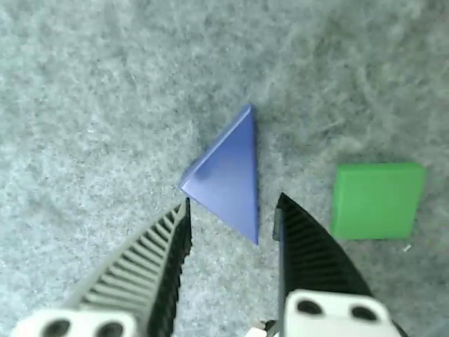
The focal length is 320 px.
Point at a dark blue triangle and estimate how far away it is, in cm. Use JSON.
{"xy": [228, 176], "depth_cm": 13.9}
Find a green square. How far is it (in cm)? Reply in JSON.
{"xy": [378, 200], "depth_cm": 14.1}
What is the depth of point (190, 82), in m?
0.13
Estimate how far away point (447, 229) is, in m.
0.15
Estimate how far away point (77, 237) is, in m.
0.16
